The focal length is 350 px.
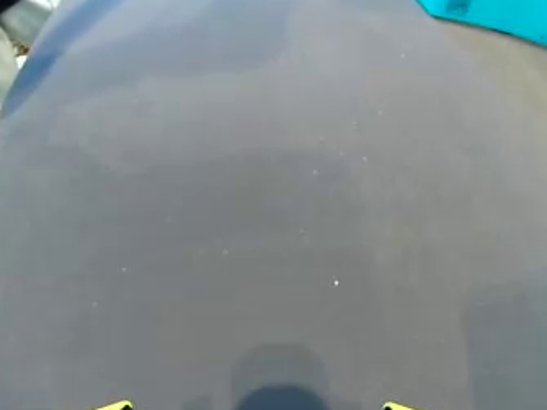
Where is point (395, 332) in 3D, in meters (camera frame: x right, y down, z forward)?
(0.091, 0.089, 0.227)

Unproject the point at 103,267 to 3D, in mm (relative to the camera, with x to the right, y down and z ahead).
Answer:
(-141, 46, 258)

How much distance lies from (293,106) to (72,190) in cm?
22.8

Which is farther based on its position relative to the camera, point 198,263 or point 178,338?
point 198,263

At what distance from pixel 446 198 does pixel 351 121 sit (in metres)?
0.113

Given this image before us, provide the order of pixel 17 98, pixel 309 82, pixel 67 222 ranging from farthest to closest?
pixel 17 98 → pixel 309 82 → pixel 67 222

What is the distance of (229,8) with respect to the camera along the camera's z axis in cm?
43.5

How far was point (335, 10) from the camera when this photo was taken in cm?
42.7

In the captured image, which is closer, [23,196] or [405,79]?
[23,196]

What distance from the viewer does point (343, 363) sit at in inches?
8.59

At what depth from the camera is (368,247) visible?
259 millimetres

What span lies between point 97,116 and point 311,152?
237mm

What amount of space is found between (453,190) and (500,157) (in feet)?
0.289

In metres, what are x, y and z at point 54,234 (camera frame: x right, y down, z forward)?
(-0.204, 0.017, 0.275)

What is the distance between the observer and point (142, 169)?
30.2 centimetres

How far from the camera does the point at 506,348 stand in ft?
0.709

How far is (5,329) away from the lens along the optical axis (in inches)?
9.14

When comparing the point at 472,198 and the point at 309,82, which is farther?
the point at 309,82

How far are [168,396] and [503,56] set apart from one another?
59.6 cm

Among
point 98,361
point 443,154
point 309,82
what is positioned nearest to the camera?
point 98,361

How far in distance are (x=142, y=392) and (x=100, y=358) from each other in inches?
1.79

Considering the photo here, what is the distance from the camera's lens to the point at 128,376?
0.215 meters

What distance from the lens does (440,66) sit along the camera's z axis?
0.371 meters
